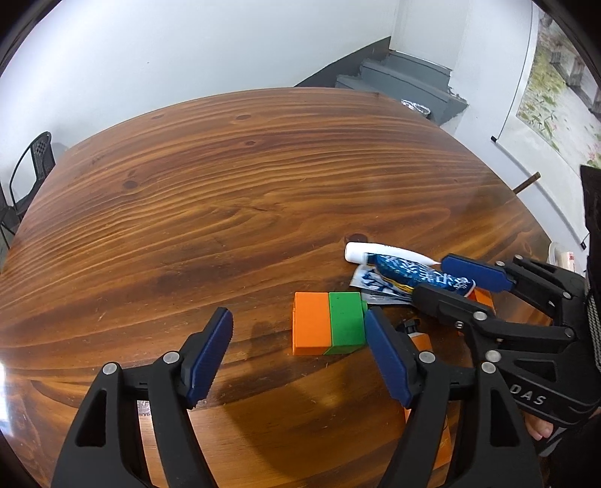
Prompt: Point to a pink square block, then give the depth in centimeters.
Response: no pink square block in this image

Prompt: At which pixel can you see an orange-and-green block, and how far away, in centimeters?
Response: [329, 327], 11.7cm

